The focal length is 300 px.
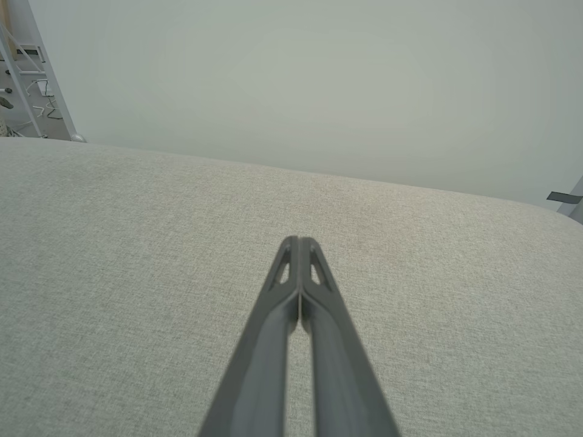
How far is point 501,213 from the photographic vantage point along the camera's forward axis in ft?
1.344

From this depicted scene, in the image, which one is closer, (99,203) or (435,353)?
(435,353)

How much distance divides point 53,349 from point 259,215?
21.7 cm

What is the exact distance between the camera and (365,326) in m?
0.243

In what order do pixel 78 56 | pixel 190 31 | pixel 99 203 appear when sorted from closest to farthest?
pixel 99 203 < pixel 190 31 < pixel 78 56

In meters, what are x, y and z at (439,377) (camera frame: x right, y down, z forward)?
(0.108, 0.117, 0.216)

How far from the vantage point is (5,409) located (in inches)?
7.20

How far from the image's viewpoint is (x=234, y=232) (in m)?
0.320

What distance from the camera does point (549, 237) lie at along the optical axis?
371mm

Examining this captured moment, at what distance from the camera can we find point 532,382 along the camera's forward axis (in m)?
0.217

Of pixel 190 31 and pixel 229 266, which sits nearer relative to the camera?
pixel 229 266

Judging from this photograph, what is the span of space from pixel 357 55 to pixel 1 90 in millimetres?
2414

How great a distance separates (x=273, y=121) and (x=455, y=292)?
0.499 metres

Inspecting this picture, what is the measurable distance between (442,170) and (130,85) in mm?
714

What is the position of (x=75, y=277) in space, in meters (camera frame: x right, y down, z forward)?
(-0.193, 0.053, 0.261)

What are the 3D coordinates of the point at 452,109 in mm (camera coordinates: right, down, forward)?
(301, -203, 552)

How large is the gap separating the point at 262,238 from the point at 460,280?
0.202m

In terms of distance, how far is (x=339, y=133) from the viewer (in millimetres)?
629

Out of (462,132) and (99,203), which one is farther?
(462,132)

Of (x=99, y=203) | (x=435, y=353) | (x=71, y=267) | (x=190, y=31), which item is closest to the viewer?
(x=435, y=353)

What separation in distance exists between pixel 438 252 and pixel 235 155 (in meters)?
0.527

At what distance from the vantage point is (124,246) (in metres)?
0.292

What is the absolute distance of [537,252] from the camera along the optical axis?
1.119 feet
